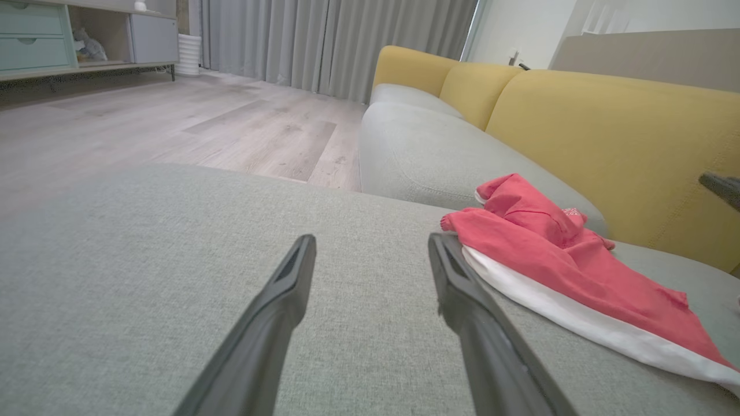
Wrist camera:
### Which one is closer up, the spot at x=465, y=40 or the yellow backrest at x=607, y=132?
[1] the yellow backrest at x=607, y=132 [2] the spot at x=465, y=40
[1] the yellow backrest at x=607, y=132

### How far does the spot at x=106, y=99 lie from the point of view of this shot?
[1] 3.6 m [2] 1.6 m
[2] 1.6 m

### How far is the spot at x=412, y=315 from me, looking through this camera?
[1] 0.2 m [2] 0.1 m
[1] 0.2 m

### the depth at the spot at x=682, y=118?
[1] 0.6 m [2] 2.8 m [3] 1.3 m
[1] 0.6 m

### If you measured from the camera, would the spot at x=442, y=47 or the spot at x=151, y=84 be closer?
[1] the spot at x=442, y=47 [2] the spot at x=151, y=84
[2] the spot at x=151, y=84

### So how far away from us is the spot at x=185, y=189 in this picture?
[1] 0.2 m [2] 0.3 m [3] 0.7 m
[2] 0.3 m

### Estimate, in the real 3D scene, the distance from the yellow backrest at x=607, y=132 to the spot at x=151, y=84.
[1] 2.9 m [2] 1.5 m
[1] 2.9 m

